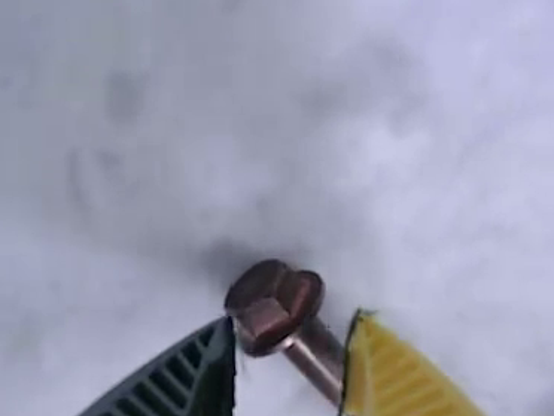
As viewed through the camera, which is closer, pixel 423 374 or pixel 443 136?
pixel 423 374

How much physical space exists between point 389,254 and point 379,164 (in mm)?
19

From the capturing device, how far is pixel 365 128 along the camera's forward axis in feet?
0.424

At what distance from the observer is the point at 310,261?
0.135 m

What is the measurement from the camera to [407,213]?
13.5 cm

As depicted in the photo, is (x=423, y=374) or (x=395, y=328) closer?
(x=423, y=374)

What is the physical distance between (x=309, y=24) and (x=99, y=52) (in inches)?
1.48

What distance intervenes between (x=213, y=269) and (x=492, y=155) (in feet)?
0.196

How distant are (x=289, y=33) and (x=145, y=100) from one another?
2.9 centimetres

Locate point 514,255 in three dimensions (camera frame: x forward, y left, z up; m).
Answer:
(0.141, -0.050, -0.010)

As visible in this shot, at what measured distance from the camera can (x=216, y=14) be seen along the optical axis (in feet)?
0.393

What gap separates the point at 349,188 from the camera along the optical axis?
0.433ft

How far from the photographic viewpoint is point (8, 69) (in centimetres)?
11.8

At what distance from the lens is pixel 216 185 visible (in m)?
0.128

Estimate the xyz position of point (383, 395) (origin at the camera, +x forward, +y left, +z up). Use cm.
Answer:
(10.6, -1.7, -3.0)

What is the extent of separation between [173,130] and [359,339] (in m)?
0.051

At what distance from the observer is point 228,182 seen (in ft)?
0.421

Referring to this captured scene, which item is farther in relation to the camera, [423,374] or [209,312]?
[209,312]

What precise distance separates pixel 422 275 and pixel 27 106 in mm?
83

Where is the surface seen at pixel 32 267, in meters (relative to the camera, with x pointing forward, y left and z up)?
(0.128, 0.046, -0.011)

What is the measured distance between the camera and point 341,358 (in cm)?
12.9
